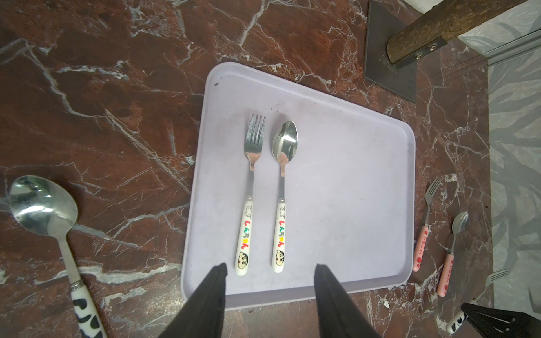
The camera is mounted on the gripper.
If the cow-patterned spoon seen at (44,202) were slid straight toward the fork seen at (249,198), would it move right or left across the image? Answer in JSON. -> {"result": "right"}
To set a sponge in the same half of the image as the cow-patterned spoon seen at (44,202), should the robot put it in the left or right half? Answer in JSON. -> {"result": "left"}
